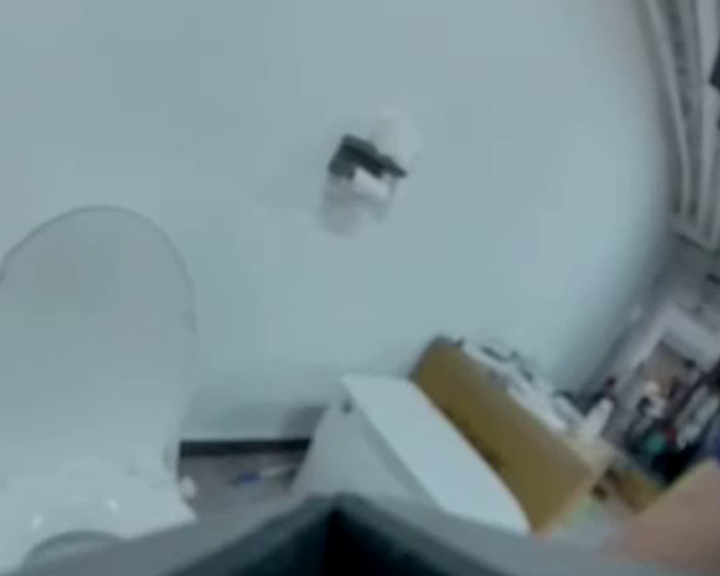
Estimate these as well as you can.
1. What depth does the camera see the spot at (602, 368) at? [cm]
435.4 cm
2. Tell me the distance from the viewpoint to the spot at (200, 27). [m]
0.624 m
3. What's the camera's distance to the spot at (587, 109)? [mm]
1533 mm
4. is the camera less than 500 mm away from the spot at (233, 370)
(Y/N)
N
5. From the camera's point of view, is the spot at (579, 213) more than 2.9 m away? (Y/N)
N
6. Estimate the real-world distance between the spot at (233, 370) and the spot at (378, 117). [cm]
80.2 cm
